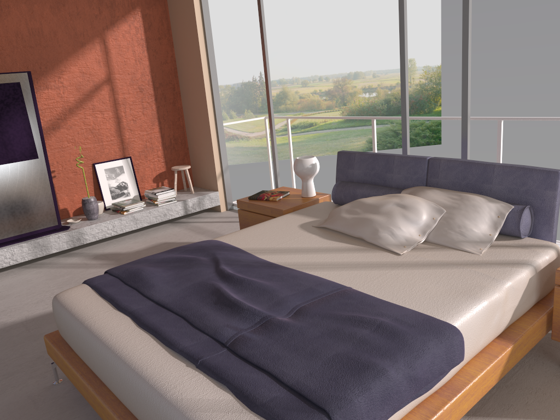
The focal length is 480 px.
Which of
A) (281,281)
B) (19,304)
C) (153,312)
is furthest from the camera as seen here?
(19,304)

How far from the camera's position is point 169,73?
6007mm

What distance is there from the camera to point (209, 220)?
5.80 meters

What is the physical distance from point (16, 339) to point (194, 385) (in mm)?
2270

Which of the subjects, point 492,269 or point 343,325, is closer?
point 343,325

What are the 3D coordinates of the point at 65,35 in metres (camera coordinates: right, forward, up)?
(-2.29, 5.16, 1.86)

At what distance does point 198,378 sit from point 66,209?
4.26 meters

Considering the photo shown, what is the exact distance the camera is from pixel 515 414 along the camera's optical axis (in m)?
2.23

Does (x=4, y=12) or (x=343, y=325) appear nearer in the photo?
(x=343, y=325)

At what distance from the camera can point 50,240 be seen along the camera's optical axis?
15.8 ft

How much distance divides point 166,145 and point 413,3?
1883 cm

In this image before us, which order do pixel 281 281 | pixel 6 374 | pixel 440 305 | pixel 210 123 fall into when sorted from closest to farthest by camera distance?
pixel 440 305 < pixel 281 281 < pixel 6 374 < pixel 210 123

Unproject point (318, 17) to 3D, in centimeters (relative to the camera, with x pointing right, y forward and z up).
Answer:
(168, 2142, 851)

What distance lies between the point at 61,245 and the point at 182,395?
3713 millimetres

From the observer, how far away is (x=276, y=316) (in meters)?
2.06

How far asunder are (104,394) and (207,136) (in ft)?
13.6

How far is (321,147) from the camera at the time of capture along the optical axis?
22961 millimetres

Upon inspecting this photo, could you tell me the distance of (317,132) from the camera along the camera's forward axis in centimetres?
2277

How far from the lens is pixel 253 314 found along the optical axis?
209 cm

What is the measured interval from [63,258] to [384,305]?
3873mm

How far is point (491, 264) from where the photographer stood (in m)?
2.48

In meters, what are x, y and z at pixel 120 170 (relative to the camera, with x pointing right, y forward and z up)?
(-1.89, 5.73, 0.47)

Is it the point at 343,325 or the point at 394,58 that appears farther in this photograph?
the point at 394,58
